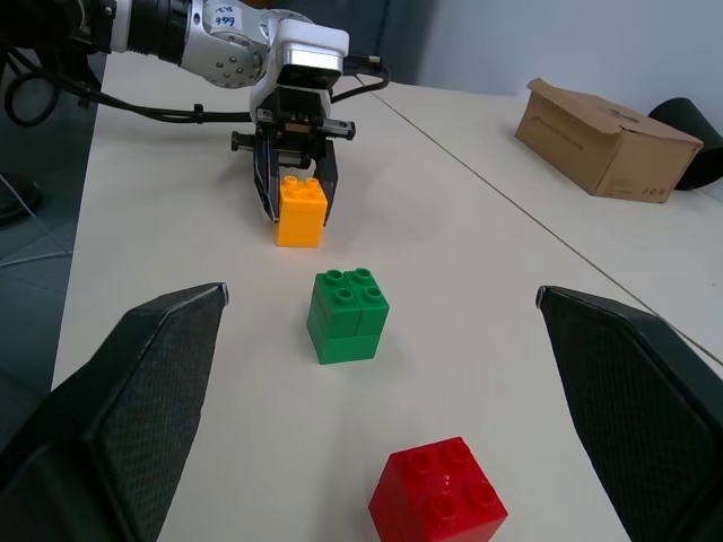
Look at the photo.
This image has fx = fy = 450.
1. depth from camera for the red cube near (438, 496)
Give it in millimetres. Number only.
142
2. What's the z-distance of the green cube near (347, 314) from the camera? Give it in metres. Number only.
0.216
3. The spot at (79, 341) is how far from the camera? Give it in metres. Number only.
0.211
